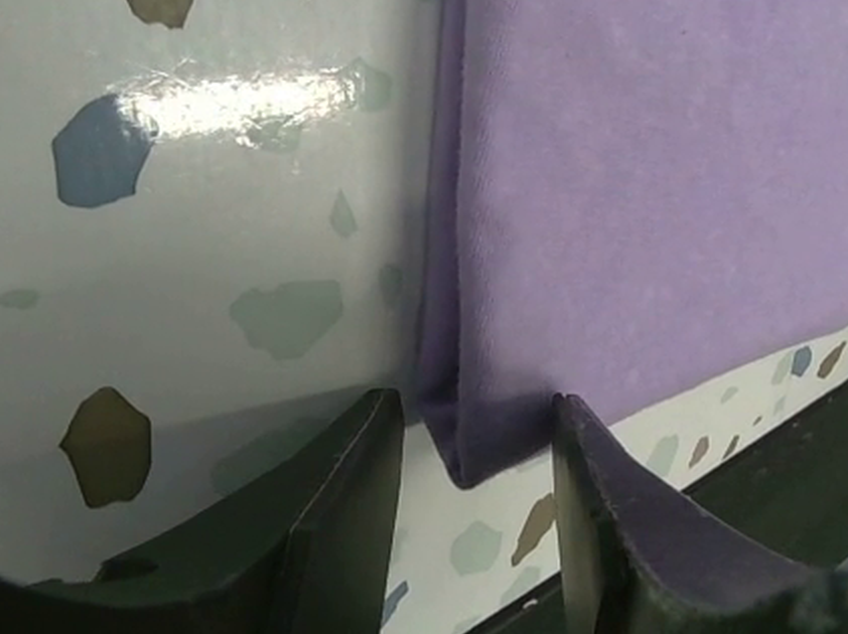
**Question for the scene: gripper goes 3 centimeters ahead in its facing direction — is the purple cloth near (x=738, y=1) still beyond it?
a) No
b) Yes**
b

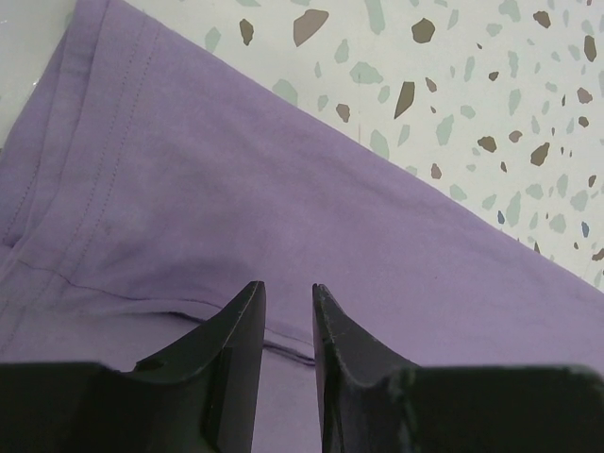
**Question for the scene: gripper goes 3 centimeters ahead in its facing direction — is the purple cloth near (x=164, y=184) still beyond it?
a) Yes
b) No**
a

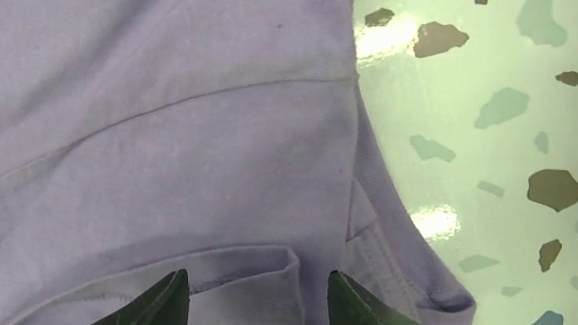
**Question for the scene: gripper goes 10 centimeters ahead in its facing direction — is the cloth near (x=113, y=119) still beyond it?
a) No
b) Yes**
a

